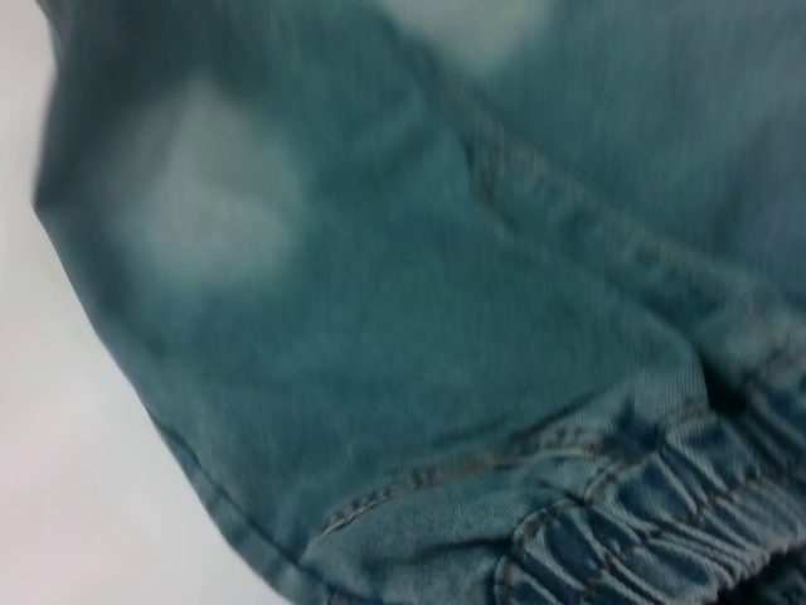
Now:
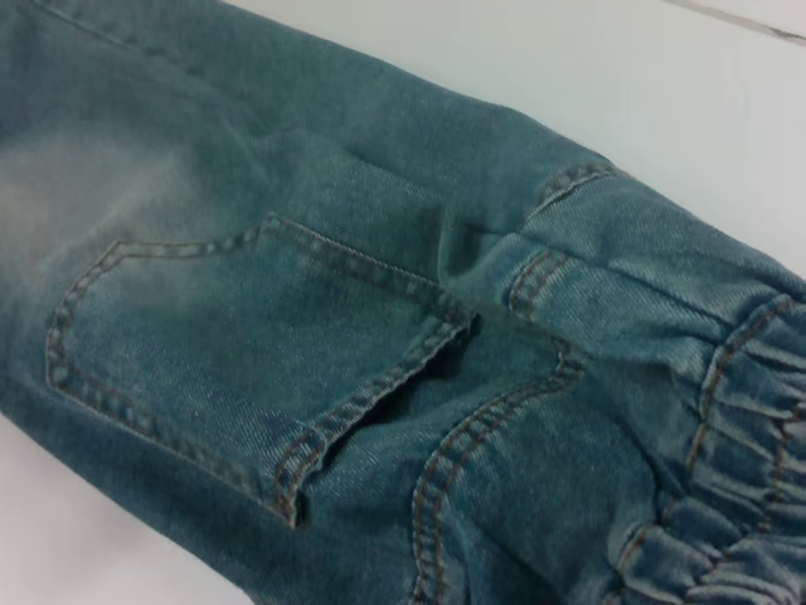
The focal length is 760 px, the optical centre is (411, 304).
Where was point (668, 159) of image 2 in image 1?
out of view
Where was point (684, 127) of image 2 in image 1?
out of view
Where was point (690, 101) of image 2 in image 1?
out of view
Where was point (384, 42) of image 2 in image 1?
out of view
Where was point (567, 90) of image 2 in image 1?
out of view
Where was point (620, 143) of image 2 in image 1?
out of view
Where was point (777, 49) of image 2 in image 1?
out of view
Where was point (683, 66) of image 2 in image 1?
out of view
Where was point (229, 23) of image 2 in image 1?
out of view
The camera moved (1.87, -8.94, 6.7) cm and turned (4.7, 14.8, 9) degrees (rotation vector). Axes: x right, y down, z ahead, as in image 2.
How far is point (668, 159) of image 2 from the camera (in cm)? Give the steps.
Same point in image 1: out of view, so can't triangulate
Estimated depth ≈ 28.8 cm
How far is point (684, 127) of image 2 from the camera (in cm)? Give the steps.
Same point in image 1: out of view, so can't triangulate
Estimated depth ≈ 29.4 cm
